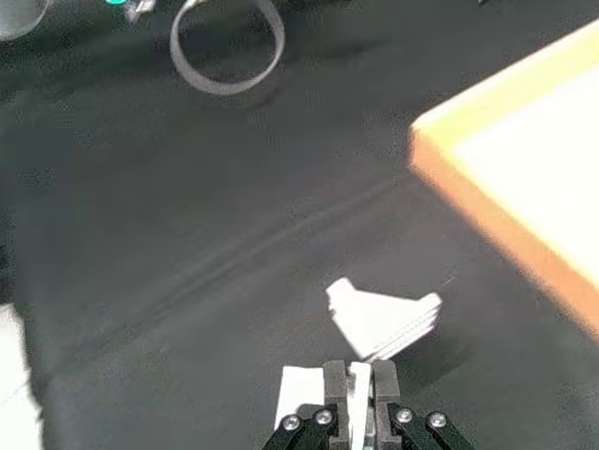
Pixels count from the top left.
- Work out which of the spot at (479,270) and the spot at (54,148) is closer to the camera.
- The spot at (479,270)
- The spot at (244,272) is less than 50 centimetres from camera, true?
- Yes
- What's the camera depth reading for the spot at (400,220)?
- About 30.7 centimetres
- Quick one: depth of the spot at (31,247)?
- About 33.2 centimetres
